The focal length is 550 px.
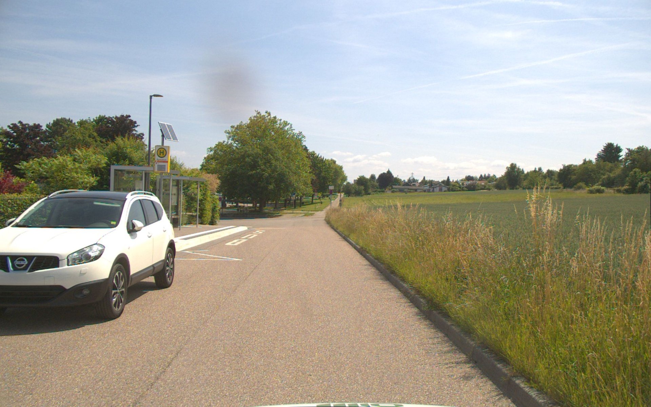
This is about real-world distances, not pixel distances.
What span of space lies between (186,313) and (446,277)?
3.63 meters

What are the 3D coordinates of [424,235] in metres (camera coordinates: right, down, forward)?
(1.83, 0.65, 10.73)

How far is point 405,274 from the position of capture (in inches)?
401

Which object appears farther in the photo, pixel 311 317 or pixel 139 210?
pixel 139 210

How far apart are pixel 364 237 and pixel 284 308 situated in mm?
11802

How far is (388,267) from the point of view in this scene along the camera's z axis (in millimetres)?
11874

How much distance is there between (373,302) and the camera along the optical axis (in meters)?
8.60

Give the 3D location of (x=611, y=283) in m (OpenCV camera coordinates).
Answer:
(2.10, 0.60, 4.11)

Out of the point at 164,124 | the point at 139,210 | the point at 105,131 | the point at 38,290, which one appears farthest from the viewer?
the point at 105,131

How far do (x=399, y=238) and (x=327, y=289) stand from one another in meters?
2.61

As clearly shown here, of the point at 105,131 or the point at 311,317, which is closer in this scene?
the point at 311,317

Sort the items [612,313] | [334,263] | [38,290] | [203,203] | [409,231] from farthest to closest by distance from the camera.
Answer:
[203,203] > [334,263] > [409,231] > [38,290] > [612,313]

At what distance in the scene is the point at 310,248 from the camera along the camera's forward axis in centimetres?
1997

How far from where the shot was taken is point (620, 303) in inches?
141

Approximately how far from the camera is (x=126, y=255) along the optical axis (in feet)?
24.3

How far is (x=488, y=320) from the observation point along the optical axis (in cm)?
557

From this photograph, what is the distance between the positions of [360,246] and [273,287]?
9.18 meters

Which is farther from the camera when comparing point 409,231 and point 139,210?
point 409,231

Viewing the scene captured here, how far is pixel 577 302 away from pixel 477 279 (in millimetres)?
1921

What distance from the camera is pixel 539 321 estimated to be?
4.91 metres

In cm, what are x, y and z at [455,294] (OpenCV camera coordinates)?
(157, 113, 691)

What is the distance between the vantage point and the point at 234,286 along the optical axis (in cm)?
1015

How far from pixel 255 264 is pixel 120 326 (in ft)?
24.1
